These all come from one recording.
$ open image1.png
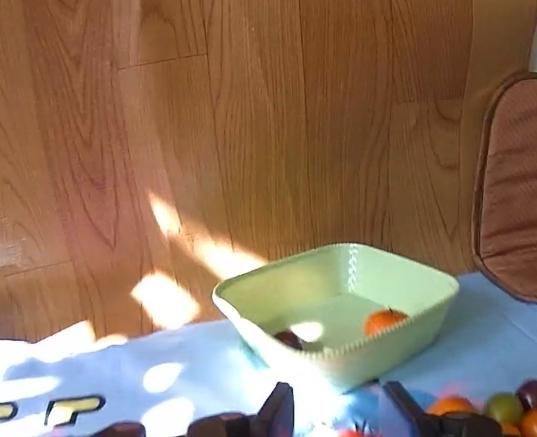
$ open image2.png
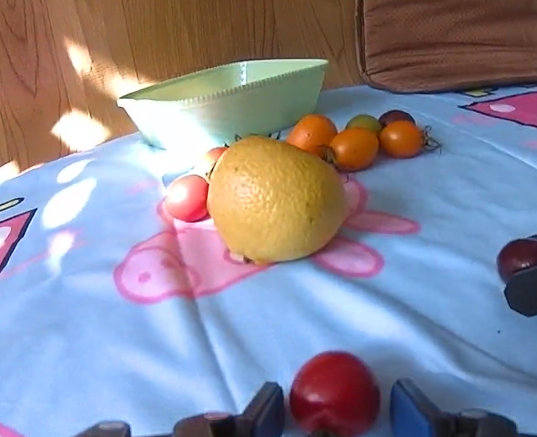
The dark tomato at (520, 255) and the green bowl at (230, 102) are 274 millimeters apart.
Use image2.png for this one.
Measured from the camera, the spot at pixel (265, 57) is 590 millimeters away.
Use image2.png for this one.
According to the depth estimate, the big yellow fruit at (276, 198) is 207 millimeters from the camera.
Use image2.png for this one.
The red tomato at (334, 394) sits 137 millimeters from the camera.
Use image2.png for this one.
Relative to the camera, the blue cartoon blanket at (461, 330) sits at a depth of 177 millimeters.
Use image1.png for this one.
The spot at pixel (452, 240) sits 546 millimeters from the camera.
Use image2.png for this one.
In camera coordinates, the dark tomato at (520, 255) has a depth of 163 millimeters.
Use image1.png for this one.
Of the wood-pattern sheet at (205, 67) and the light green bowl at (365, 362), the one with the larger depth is the wood-pattern sheet.
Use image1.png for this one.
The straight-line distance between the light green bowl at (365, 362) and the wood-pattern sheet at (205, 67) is 304 millimeters.
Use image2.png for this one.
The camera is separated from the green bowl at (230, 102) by 382 millimeters.
